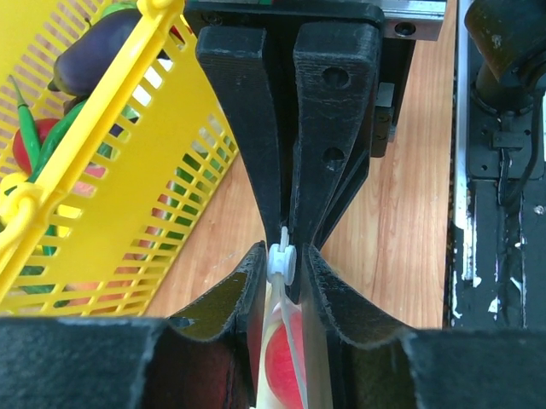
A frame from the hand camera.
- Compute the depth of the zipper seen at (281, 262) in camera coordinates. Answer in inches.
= 6.1
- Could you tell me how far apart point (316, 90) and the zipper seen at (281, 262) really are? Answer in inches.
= 2.9
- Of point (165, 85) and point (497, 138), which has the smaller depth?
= point (165, 85)
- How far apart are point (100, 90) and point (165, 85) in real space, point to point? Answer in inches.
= 2.4
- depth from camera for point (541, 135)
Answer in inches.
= 14.1
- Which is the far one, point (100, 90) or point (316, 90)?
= point (100, 90)
